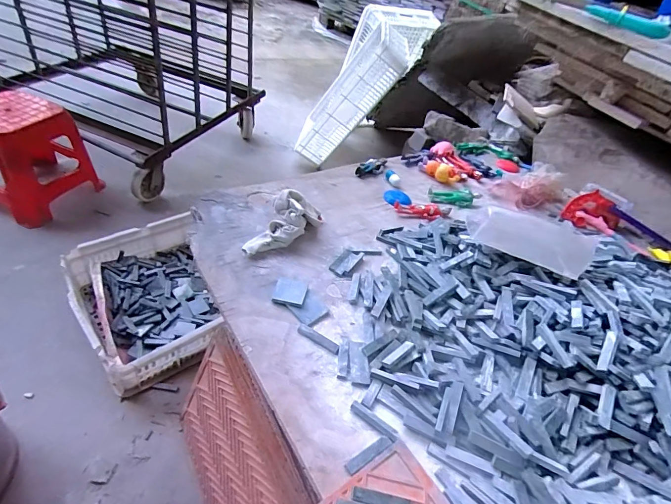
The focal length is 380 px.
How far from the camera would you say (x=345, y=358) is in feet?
1.780

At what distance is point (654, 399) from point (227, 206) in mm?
706

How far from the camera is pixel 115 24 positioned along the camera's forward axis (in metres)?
1.420

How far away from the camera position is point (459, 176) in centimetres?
93.8

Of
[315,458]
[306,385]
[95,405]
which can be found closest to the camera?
[315,458]

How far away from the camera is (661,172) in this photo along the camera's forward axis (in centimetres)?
90.9

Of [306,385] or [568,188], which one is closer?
[306,385]

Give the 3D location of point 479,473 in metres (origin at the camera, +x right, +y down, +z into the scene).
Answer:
(0.167, 0.259, 0.460)

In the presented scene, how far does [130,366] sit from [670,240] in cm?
123.8

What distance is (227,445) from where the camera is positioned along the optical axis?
2.340ft

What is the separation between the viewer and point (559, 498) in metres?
0.438

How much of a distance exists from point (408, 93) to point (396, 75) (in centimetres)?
26.5

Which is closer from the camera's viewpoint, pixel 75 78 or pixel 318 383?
pixel 318 383

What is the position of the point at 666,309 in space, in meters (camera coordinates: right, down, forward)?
(0.494, 0.087, 0.612)

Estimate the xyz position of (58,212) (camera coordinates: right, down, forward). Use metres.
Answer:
(-0.849, -0.120, 1.089)

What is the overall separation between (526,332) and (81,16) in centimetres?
167.3

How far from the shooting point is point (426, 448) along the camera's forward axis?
18.72 inches

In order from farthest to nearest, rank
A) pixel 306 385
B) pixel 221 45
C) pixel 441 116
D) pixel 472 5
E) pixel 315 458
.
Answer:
pixel 472 5, pixel 441 116, pixel 221 45, pixel 306 385, pixel 315 458

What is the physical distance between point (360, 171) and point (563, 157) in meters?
0.564

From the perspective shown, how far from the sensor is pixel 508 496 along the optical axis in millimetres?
442

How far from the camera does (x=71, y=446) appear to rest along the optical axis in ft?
2.542

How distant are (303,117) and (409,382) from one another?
66.91 inches

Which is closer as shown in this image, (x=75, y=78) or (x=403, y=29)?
(x=75, y=78)
